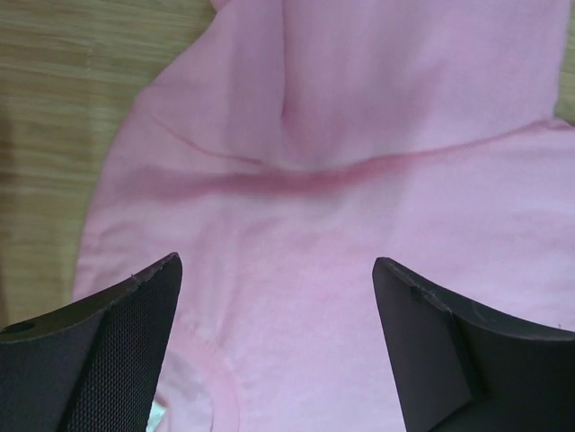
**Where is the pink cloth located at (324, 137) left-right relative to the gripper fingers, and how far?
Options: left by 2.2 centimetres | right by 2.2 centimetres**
right by 2.2 centimetres

